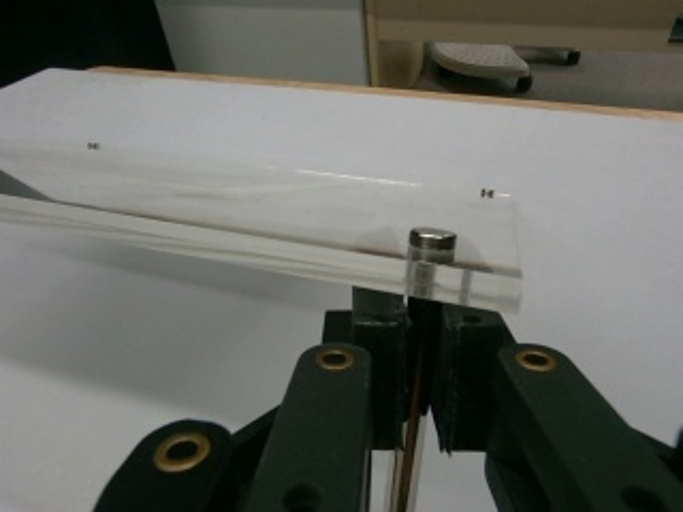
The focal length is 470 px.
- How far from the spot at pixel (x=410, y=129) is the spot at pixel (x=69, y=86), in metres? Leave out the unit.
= 0.389
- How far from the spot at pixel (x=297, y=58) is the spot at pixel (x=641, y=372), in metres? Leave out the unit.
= 1.395
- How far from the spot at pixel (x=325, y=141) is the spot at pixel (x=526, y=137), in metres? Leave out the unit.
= 0.151
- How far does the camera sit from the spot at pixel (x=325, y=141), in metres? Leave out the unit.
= 0.362
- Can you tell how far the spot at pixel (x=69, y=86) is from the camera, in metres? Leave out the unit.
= 0.515
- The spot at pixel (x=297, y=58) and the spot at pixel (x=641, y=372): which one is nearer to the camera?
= spot at pixel (x=641, y=372)
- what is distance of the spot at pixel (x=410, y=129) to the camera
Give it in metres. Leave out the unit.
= 0.364
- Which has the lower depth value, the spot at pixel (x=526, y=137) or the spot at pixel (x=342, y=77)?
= spot at pixel (x=526, y=137)
